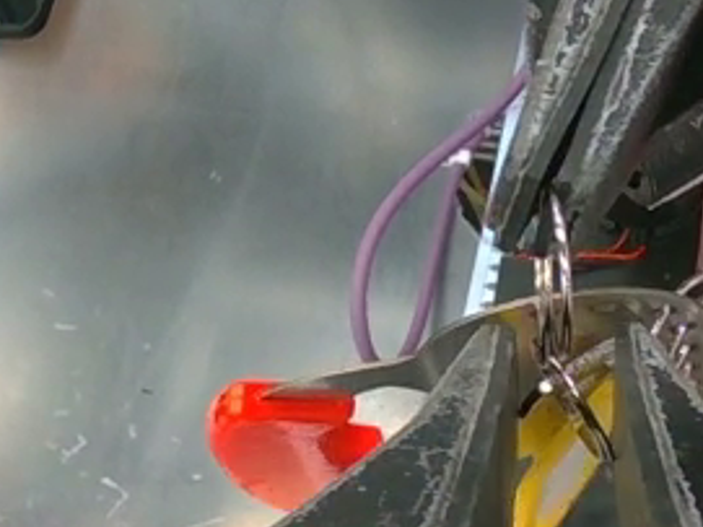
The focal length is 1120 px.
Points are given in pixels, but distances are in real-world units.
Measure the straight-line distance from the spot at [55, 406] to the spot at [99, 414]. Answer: around 2.4 cm
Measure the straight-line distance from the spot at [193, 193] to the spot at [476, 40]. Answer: around 18.6 cm
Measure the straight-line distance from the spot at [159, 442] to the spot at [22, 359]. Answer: around 9.2 cm
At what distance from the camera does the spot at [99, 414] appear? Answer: around 61.8 cm
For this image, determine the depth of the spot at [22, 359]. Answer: around 63.9 cm
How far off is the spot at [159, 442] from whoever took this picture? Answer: around 60.5 cm
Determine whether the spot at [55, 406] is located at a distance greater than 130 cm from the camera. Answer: no
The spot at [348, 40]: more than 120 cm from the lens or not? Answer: no
